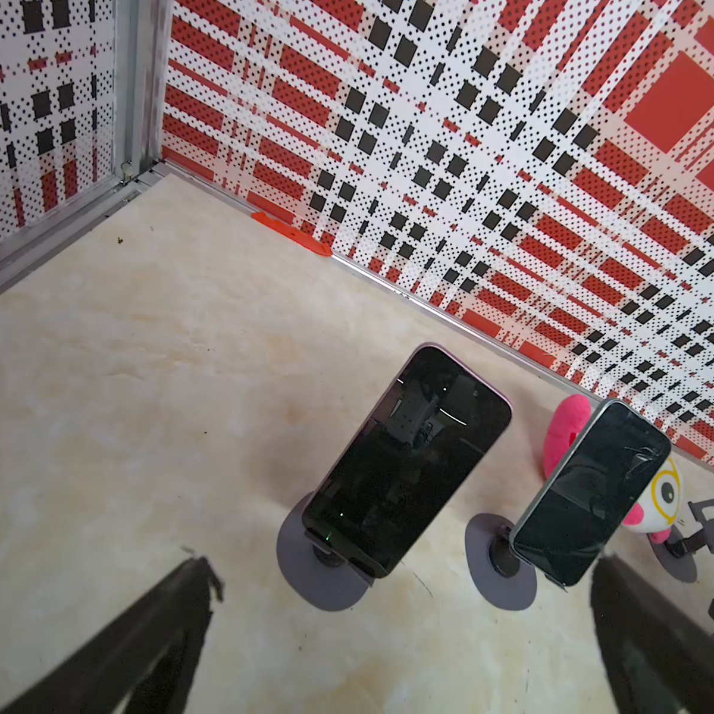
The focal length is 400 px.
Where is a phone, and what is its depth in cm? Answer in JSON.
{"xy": [438, 420], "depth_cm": 24.4}
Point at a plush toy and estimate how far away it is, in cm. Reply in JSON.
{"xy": [652, 516], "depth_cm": 46.6}
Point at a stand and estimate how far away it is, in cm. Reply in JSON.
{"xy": [319, 573], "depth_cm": 30.9}
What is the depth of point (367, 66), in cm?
44.5
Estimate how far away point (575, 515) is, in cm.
33.6
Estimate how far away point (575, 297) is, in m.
0.614
